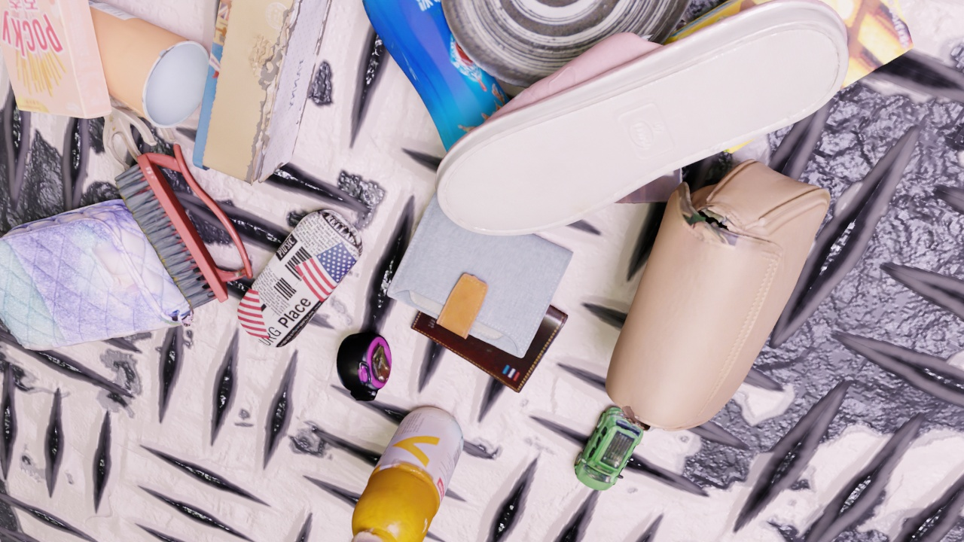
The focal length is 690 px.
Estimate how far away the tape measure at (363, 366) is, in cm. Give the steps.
Edges: (363, 331), (363, 401)
Real size ≈ 6.6 cm
Apparent size = 401 − 331 = 70 px
Distance from the camera = focal length × real size ÷ apparent size = 690 × 6.6 ÷ 70 = 65.1 cm
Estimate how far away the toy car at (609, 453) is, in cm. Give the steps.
Edges: (625, 413), (584, 484)
Real size ≈ 7.7 cm
Apparent size = √((625 − 584)² + (484 − 413)²) = 82 px
Distance from the camera = focal length × real size ÷ apparent size = 690 × 7.7 ÷ 82 = 64.8 cm
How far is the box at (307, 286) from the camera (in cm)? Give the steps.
Edges: (346, 219), (252, 336)
Real size ≈ 14.1 cm
Apparent size = √((346 − 252)² + (336 − 219)²) = 150 px
Distance from the camera = focal length × real size ÷ apparent size = 690 × 14.1 ÷ 150 = 64.9 cm
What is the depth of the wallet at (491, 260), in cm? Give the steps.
Edges: (410, 240), (549, 306)
Real size ≈ 13.0 cm
Apparent size = √((549 − 410)² + (306 − 240)²) = 154 px
Distance from the camera = focal length × real size ÷ apparent size = 690 × 13.0 ÷ 154 = 58.2 cm
